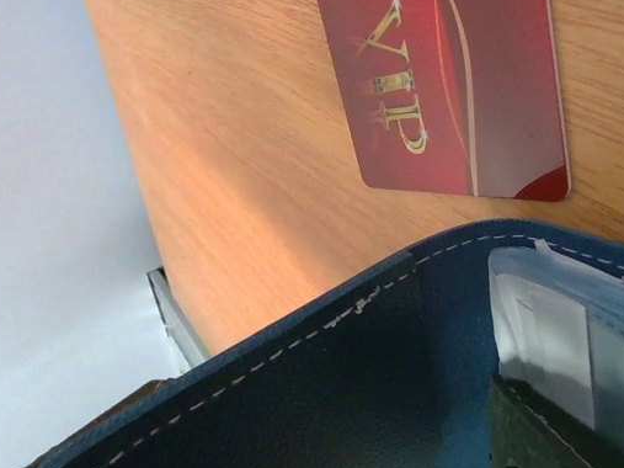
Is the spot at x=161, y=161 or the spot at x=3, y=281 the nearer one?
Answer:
the spot at x=161, y=161
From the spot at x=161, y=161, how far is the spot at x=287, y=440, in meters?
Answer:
0.251 m
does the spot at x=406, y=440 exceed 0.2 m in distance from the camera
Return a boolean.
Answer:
false
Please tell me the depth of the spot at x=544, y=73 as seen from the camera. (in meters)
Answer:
0.067 m
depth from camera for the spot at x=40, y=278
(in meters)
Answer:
0.470 m
